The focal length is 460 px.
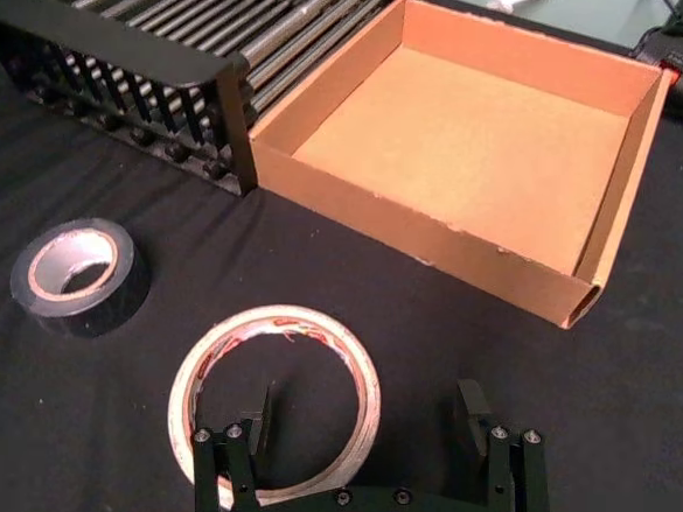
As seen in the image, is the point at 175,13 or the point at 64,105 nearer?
the point at 64,105

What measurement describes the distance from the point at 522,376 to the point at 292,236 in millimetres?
143

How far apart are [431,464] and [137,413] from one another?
5.21 inches

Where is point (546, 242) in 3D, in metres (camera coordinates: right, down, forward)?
(0.118, -0.008, 0.262)

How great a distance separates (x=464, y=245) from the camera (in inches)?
8.87

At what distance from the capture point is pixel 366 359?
21.5cm

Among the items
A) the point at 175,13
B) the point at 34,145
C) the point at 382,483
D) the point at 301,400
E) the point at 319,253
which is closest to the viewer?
the point at 382,483

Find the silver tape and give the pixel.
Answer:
[130, 283]

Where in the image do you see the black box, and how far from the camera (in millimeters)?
(111,34), 239 millimeters

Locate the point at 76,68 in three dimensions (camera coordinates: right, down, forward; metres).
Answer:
(-0.200, -0.142, 0.347)

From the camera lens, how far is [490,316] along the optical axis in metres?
0.234

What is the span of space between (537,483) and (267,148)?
204 mm

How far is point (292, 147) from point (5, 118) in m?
0.220

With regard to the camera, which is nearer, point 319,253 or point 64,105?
point 319,253

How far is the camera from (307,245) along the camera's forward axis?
0.264m

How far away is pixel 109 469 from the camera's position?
0.635 feet

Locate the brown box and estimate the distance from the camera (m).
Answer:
(461,146), 0.312 m

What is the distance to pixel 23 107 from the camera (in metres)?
0.346

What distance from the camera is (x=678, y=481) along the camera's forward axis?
188 millimetres

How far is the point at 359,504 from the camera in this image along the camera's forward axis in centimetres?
11.8

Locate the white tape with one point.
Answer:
(276,318)
